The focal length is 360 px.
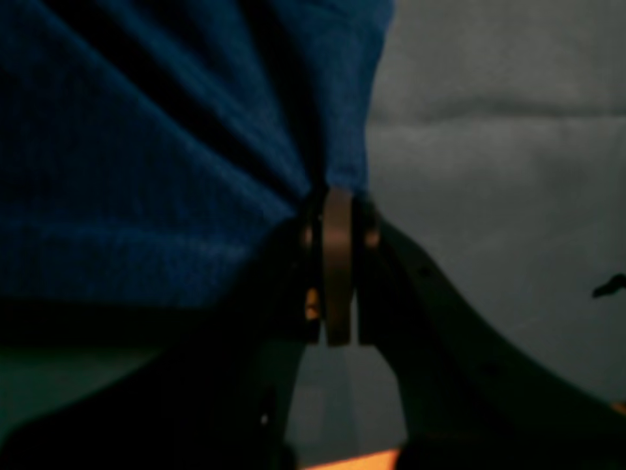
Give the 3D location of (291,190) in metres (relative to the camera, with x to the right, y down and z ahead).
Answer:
(-0.007, -0.016, 0.131)

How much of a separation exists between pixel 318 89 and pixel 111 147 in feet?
0.230

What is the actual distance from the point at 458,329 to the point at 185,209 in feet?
0.328

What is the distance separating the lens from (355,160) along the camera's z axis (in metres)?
0.129

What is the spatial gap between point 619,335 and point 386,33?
7.99 inches

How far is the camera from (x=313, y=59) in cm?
12.0

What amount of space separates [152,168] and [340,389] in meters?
0.121

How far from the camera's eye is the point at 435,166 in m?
0.154

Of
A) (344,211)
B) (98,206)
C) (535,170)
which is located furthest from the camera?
(535,170)

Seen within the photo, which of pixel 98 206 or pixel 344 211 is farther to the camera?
pixel 98 206

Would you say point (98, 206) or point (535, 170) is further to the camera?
point (535, 170)

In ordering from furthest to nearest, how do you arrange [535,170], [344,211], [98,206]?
[535,170] > [98,206] > [344,211]

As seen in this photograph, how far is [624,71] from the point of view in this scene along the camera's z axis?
0.517 feet

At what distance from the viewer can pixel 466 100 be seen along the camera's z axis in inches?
5.92

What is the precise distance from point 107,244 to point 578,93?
0.209 metres

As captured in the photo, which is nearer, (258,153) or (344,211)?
(344,211)

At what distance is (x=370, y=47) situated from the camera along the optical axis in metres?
0.131

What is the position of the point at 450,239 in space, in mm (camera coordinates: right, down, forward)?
(64, 2, 161)

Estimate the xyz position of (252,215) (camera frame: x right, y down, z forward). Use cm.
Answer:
(-2.1, -0.7, 13.1)

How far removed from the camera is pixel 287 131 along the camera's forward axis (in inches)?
5.03

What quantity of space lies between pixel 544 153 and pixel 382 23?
9.6 cm

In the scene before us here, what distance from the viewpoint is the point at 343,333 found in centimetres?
10.0

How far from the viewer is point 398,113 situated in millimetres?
148
